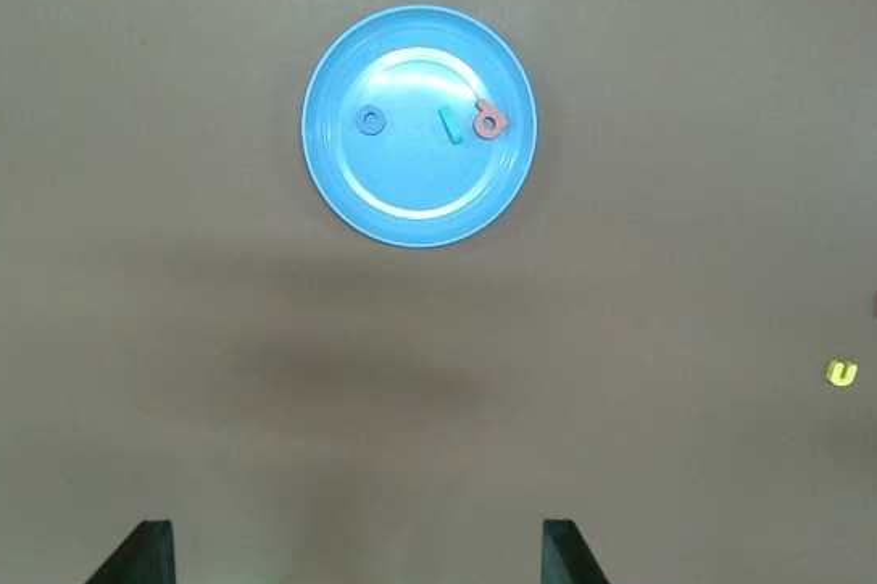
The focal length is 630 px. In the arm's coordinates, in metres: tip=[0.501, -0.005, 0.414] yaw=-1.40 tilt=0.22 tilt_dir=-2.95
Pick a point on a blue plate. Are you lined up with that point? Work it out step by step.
Blue plate: at (400, 160)
Spot straight below the gripper: (384, 227)
Error right in the picture ~ 0.015 m
Error up in the picture ~ 0.056 m
Picture right, in the arm's axes = (cos(yaw), sin(yaw)) = (cos(-1.40), sin(-1.40)) = (0.170, -0.985)
Picture up, in the arm's axes = (-sin(yaw), cos(yaw)) = (0.985, 0.170)
Move = error right * picture right + error up * picture up = 0.015 * (0.170, -0.985) + 0.056 * (0.985, 0.170) = (0.058, -0.005) m
Target = tip + move = (0.501, -0.005) + (0.058, -0.005) = (0.559, -0.010) m
Length of the move = sqrt(0.058**2 + (-0.005)**2) = 0.058 m
Lined up (within 0.02 m)? 0.058 >= 0.02, so no
